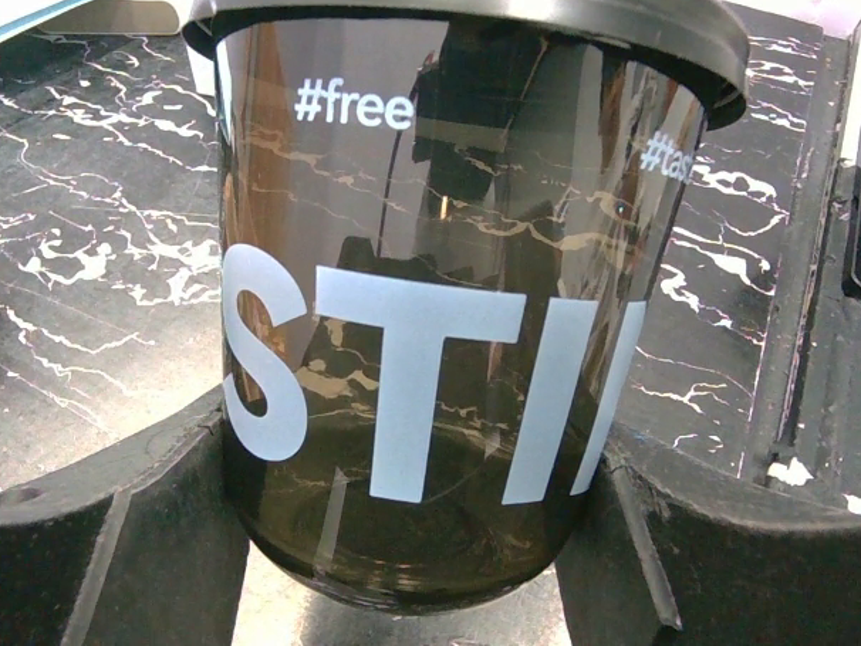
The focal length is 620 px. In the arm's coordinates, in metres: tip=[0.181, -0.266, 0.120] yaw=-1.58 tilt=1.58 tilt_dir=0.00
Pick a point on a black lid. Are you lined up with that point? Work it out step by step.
Black lid: pixel (632, 6)
Going straight down, the gripper lands at: (382, 544)
Offset right in the image ~ 0.018 m
Offset up in the image ~ -0.016 m (as if seen from straight overhead; perspective puts the point's pixel above the landing spot)
Image right, in the arm's axes = (cos(yaw), sin(yaw)) = (cos(-1.58), sin(-1.58)) = (-0.009, -1.000)
Image up, in the arm's axes = (-sin(yaw), cos(yaw)) = (1.000, -0.009)
Move = offset right * image right + offset up * image up = 0.018 * (-0.009, -1.000) + (-0.016) * (1.000, -0.009) = (-0.016, -0.018) m
Target = tip + move = (0.181, -0.266) + (-0.016, -0.018) = (0.165, -0.284) m
Length of the move = sqrt((-0.016)**2 + (-0.018)**2) = 0.024 m
Lined up (within 0.02 m)? 0.024 >= 0.02, so no
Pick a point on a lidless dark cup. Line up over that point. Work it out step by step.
Lidless dark cup: pixel (465, 110)
Going straight down, the gripper lands at: (382, 544)
Offset right in the image ~ 0.001 m
Offset up in the image ~ -0.022 m (as if seen from straight overhead; perspective puts the point's pixel above the landing spot)
Image right, in the arm's axes = (cos(yaw), sin(yaw)) = (cos(-1.58), sin(-1.58)) = (-0.009, -1.000)
Image up, in the arm's axes = (-sin(yaw), cos(yaw)) = (1.000, -0.009)
Move = offset right * image right + offset up * image up = 0.001 * (-0.009, -1.000) + (-0.022) * (1.000, -0.009) = (-0.022, -0.001) m
Target = tip + move = (0.181, -0.266) + (-0.022, -0.001) = (0.159, -0.267) m
Length of the move = sqrt((-0.022)**2 + (-0.001)**2) = 0.022 m
Lined up already (within 0.02 m)? 0.022 >= 0.02, so no
